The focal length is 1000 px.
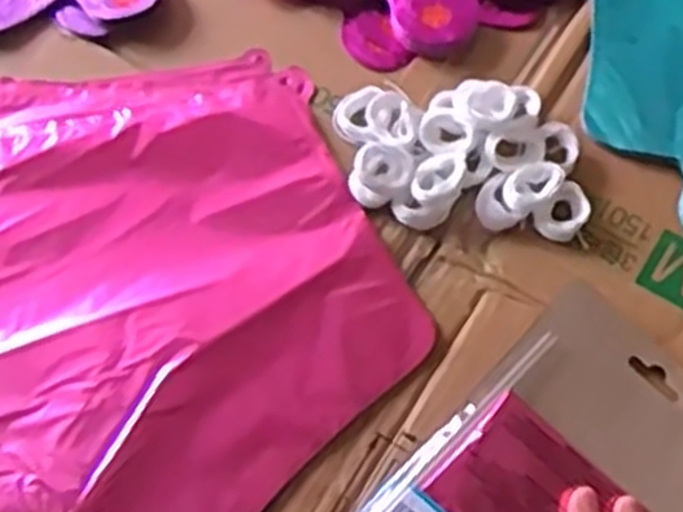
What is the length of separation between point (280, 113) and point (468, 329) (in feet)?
0.483

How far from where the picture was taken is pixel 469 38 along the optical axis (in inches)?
21.04

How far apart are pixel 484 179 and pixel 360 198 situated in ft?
0.200

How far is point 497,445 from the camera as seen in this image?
440 millimetres

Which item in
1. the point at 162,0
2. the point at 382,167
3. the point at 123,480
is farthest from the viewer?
the point at 162,0

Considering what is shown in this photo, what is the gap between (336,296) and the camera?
47.4 cm

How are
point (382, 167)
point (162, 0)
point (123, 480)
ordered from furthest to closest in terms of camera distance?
1. point (162, 0)
2. point (382, 167)
3. point (123, 480)

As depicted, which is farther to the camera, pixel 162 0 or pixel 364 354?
pixel 162 0

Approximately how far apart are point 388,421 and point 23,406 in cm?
16.6

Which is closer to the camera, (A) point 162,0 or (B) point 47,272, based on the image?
(B) point 47,272

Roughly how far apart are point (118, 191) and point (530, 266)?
206 mm

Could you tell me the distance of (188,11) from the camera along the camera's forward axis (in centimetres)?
55.0

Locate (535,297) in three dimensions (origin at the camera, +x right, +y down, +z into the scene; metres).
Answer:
(0.093, 0.020, 0.474)

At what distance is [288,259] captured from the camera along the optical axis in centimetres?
48.4

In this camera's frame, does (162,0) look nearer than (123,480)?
No

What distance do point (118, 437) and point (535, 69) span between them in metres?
0.280

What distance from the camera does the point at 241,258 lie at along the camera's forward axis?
488 mm

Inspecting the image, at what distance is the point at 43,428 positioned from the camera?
457 millimetres

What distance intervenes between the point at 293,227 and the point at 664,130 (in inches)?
7.52

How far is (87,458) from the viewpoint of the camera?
0.451 meters

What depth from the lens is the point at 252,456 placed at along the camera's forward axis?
45.1cm

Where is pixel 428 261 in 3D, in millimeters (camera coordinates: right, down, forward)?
(42, 3, 487)

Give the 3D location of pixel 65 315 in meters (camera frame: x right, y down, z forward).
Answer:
(-0.130, 0.029, 0.482)
